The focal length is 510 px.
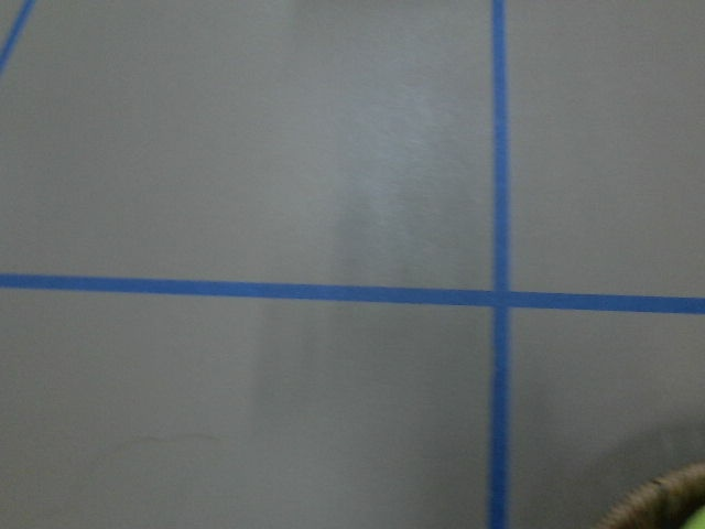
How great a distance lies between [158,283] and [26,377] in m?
0.094

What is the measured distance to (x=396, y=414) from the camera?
285 mm

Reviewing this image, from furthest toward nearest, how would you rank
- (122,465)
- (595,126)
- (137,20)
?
1. (137,20)
2. (595,126)
3. (122,465)

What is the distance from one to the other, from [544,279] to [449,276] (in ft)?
0.186

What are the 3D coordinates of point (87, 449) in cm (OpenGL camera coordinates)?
(-15.1, -10.6, -28.8)

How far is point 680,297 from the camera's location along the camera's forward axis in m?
0.300

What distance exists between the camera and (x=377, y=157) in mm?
348

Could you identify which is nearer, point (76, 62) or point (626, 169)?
point (626, 169)

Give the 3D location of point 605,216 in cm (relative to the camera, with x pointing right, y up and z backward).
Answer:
(16.0, 2.9, -32.1)

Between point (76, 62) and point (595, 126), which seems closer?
point (595, 126)

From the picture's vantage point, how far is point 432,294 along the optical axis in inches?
12.18

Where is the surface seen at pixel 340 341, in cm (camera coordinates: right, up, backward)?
(-0.7, -4.7, -30.2)

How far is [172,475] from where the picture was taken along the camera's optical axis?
28.0 cm

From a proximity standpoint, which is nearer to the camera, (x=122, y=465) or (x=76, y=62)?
(x=122, y=465)

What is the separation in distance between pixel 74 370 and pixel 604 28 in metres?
0.435

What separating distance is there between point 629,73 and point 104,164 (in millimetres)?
379

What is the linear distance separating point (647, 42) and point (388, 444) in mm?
339

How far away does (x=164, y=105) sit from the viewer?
37.6 centimetres

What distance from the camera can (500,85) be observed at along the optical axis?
1.193 feet

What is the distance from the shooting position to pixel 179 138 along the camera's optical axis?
1.195ft

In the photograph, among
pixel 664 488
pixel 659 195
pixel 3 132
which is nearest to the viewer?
pixel 664 488

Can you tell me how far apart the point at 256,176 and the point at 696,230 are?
0.933 feet

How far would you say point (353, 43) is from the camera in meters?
0.387
